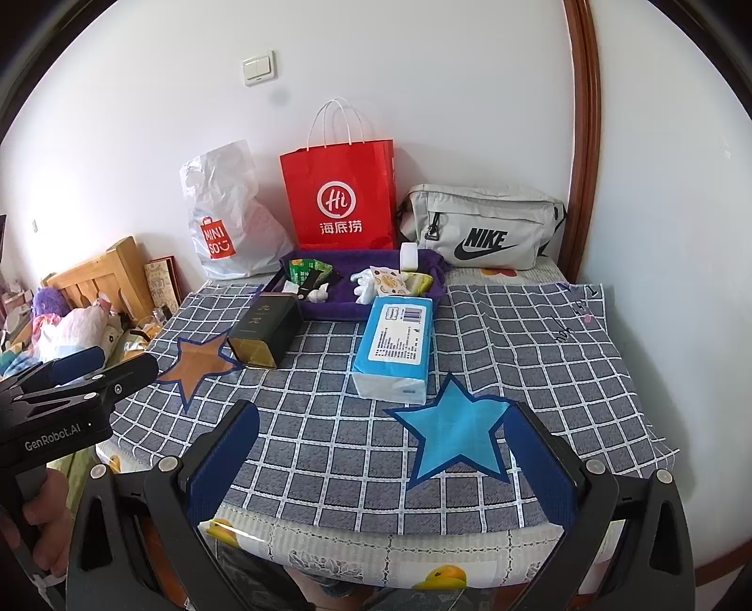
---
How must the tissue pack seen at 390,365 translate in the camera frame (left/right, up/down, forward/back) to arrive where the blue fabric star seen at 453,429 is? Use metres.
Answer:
0.074 to the right, 0.076 down, 0.021 back
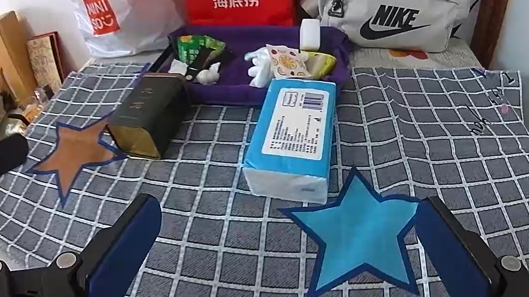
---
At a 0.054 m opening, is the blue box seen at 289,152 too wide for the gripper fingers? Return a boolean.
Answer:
true
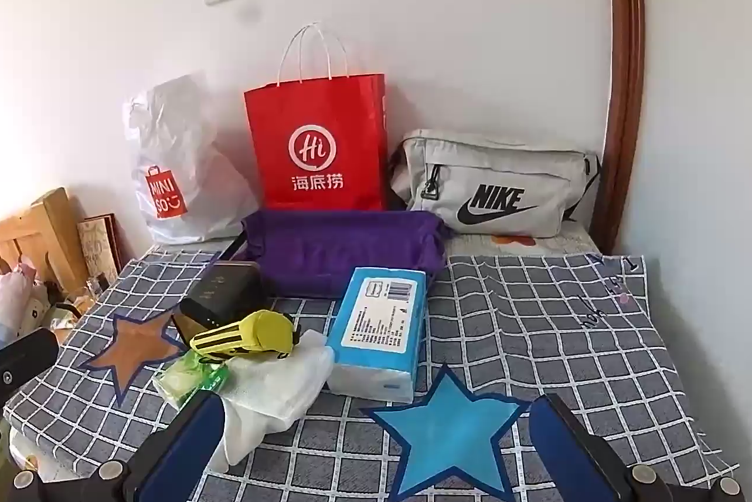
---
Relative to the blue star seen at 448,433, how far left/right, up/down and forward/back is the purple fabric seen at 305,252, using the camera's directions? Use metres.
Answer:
0.187 to the left, 0.198 up, 0.271 forward
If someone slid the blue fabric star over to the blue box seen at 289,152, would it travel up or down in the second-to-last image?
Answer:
up
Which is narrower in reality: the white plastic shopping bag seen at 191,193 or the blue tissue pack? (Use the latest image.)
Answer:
blue tissue pack
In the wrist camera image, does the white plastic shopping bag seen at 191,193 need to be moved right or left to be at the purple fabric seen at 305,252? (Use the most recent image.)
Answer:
right
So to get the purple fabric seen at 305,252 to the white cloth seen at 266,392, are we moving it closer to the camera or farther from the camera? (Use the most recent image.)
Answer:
closer
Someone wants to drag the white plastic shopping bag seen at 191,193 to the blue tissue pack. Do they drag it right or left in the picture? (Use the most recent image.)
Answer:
right
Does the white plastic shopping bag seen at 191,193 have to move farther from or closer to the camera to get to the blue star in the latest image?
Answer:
closer
